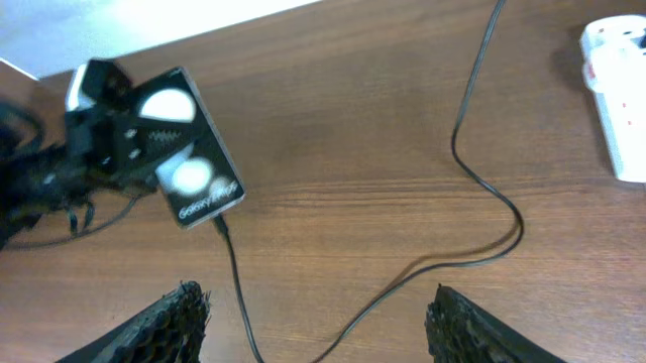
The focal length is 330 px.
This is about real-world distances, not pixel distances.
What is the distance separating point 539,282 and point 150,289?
52.6 cm

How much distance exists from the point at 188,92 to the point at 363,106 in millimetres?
269

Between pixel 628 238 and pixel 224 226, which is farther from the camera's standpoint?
pixel 224 226

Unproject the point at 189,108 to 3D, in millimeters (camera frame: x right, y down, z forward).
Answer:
(-131, -72, 326)

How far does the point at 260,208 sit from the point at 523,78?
16.22 inches

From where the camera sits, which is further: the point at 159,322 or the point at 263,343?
the point at 263,343

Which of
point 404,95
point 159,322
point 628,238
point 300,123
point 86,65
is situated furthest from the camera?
point 300,123

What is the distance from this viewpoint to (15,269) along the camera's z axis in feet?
2.05

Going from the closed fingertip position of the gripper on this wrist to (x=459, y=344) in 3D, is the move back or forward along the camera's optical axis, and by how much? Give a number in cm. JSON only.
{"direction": "back", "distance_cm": 1.8}

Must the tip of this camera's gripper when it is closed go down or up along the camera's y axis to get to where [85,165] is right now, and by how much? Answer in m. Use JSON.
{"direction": "up", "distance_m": 0.047}

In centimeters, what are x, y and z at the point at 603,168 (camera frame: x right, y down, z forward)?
(32.2, -1.4, 36.9)

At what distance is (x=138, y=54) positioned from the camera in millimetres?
772

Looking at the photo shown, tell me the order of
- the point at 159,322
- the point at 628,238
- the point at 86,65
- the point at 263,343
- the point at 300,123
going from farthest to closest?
the point at 300,123 → the point at 263,343 → the point at 628,238 → the point at 86,65 → the point at 159,322

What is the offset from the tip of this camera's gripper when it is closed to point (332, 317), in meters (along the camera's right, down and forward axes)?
(0.015, 0.134, 0.309)

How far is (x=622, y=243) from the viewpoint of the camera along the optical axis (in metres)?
0.34

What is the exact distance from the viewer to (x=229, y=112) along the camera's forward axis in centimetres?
59.8

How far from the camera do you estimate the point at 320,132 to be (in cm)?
51.5

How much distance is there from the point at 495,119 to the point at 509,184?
0.09 metres

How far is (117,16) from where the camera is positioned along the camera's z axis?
0.69 meters

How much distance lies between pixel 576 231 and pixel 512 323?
4.86 inches

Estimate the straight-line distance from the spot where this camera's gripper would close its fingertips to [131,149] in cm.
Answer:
25.9

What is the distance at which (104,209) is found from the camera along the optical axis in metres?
0.61

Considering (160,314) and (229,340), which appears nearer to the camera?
(160,314)

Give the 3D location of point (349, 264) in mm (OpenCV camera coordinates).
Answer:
(38, 108, 421)

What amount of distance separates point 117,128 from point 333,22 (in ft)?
1.48

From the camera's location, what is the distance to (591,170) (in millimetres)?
372

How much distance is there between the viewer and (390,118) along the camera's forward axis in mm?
484
